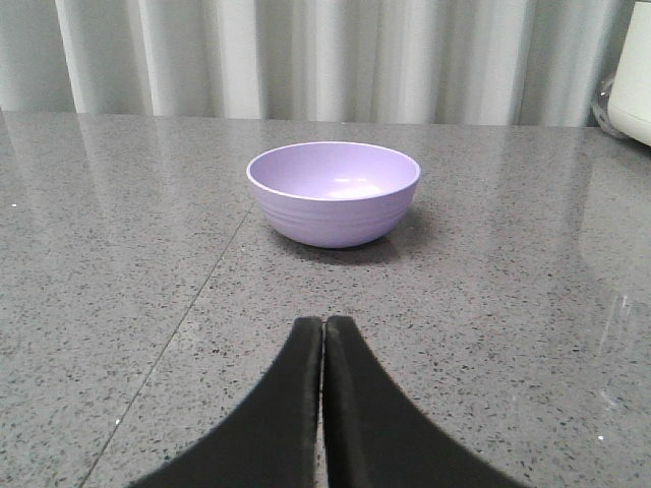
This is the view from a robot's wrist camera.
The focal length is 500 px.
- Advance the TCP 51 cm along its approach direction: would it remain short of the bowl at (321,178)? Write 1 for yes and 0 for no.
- 0
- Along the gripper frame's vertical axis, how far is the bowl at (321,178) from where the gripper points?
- 4.8 cm down
